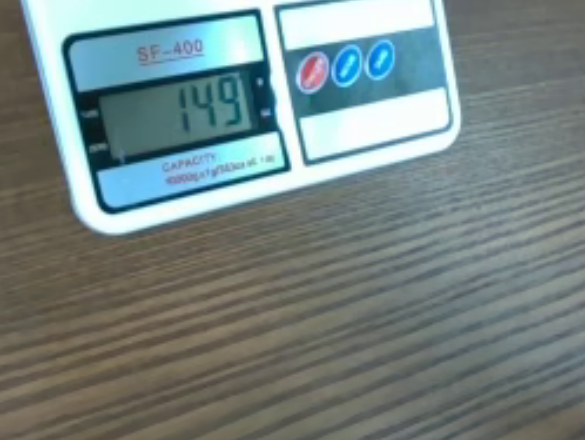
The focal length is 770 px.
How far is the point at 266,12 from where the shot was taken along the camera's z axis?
10.15 inches

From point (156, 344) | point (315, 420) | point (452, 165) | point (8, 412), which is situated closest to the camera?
point (8, 412)

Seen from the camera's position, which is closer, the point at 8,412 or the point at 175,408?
the point at 8,412

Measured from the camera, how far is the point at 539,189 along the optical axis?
0.331 meters

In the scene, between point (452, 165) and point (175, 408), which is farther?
point (452, 165)

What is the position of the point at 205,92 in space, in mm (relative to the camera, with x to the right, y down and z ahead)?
(-28, -41, 249)

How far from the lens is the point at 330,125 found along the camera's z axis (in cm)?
27.1

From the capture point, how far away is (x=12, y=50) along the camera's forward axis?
24.2cm

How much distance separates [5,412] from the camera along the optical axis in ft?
0.761

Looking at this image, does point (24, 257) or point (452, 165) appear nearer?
point (24, 257)

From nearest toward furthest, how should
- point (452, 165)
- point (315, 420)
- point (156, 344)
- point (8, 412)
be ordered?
point (8, 412) → point (156, 344) → point (315, 420) → point (452, 165)

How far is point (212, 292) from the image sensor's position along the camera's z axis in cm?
26.4

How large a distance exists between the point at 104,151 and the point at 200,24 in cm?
5.2

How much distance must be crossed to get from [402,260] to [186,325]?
0.090 m

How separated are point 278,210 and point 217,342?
0.052 m

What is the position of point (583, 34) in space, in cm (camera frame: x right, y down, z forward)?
(13.3, -8.5, 35.0)

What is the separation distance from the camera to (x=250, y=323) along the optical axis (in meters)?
0.269

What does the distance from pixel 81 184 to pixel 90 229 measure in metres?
0.021

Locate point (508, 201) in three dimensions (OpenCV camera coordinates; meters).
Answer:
(0.091, -0.008, 0.323)

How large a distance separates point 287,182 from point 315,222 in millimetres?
26

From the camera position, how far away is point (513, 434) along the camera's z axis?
0.313 m

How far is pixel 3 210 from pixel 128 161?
42 millimetres

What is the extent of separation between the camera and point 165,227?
0.259 m
